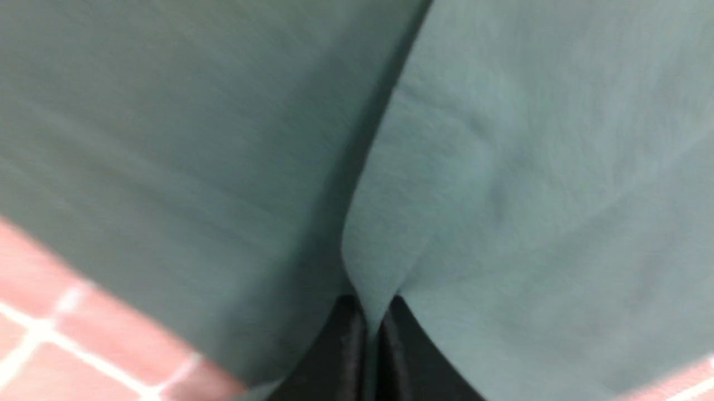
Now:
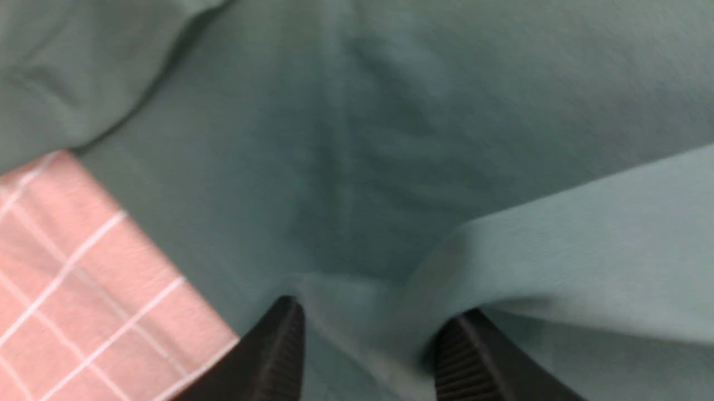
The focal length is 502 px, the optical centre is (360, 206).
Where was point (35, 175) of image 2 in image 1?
out of view
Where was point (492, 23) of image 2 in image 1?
out of view
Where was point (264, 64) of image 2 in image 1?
out of view
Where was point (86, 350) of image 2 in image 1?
out of view
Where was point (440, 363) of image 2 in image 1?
on the gripper
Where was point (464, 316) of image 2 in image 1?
on the gripper
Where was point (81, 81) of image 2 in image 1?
out of view
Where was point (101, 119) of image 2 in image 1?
out of view
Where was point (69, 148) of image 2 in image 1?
out of view
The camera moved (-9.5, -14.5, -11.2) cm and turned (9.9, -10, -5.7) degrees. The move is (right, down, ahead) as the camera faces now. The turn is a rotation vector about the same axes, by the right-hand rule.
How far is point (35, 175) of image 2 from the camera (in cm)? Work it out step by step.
In image 1: out of view, so can't triangulate
Estimated depth ≈ 21.9 cm
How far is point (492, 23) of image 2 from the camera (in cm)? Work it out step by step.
In image 1: out of view, so can't triangulate
Estimated depth ≈ 16.4 cm
